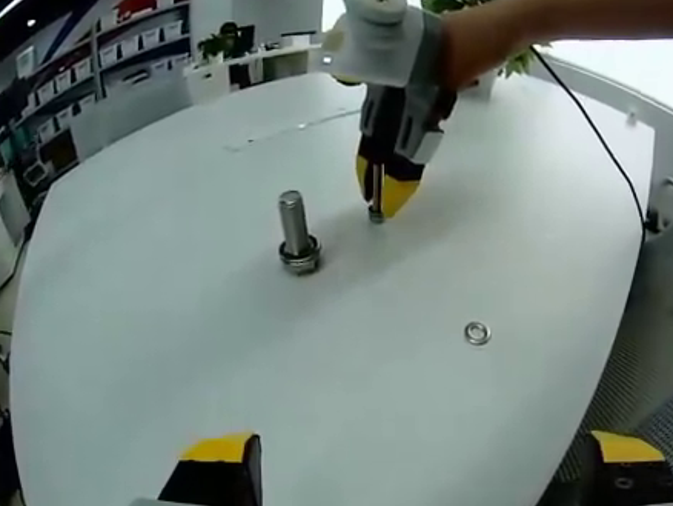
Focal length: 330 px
* **the point at (543, 391) z distance from camera (inches):** 6.8
* **farther one between the point at (607, 296) and the point at (463, 28):** point at (607, 296)
* **the point at (460, 168) z-depth (inches):** 16.8
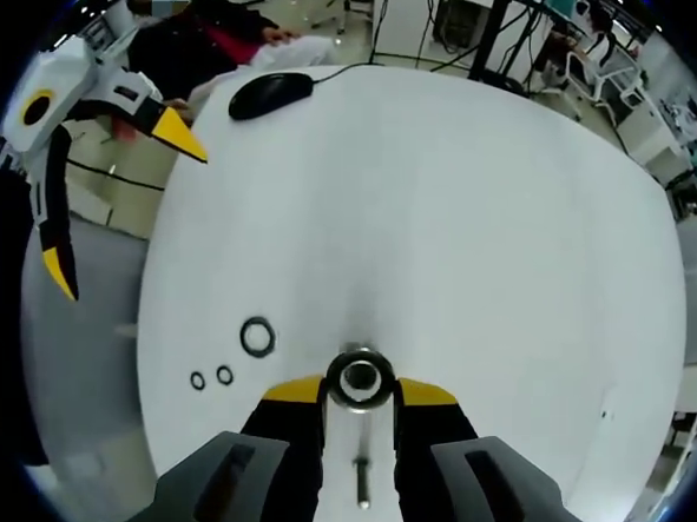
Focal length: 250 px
* **the point at (403, 359) z distance from camera (inches):** 7.4
* **farther one between the point at (271, 130) and the point at (474, 351):** point at (271, 130)
* **the point at (553, 298) z-depth (inches):** 7.6
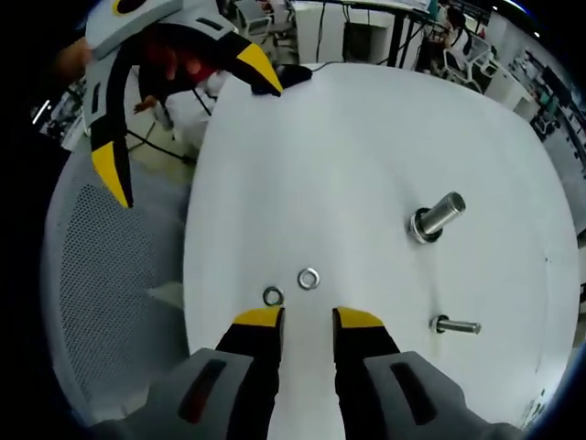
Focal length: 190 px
* **the point at (342, 142) z distance from camera (inches):** 8.6
* **farther one between the point at (353, 286) and the point at (449, 191):** point at (449, 191)
* **the point at (230, 271) z-depth (inches):** 6.9
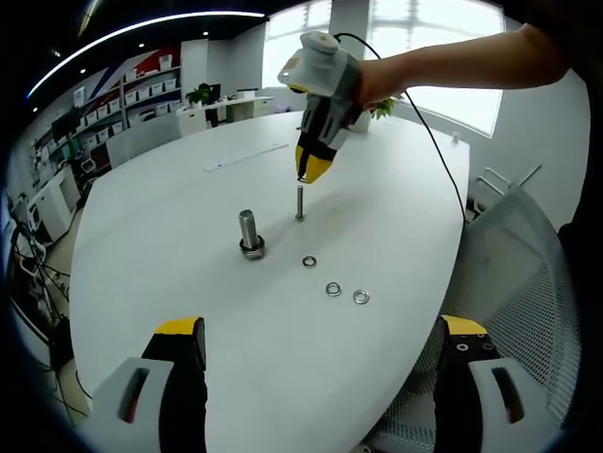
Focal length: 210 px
* **the point at (219, 257) z distance from camera (inches):** 10.9
* **farther one between the point at (455, 339) and the point at (221, 113):** point at (221, 113)
* **the point at (177, 107) z-depth (inches):** 122.6
